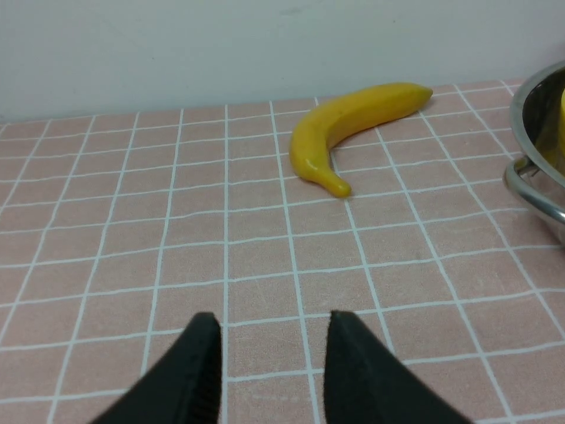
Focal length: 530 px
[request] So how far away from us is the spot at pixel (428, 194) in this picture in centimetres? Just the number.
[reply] 41.5
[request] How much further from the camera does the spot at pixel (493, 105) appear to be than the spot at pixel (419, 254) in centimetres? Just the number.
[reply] 15.6
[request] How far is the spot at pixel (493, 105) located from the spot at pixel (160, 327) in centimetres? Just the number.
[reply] 37.8
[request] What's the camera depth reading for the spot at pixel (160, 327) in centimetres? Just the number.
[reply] 32.4
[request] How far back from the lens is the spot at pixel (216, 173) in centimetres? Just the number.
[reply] 45.9
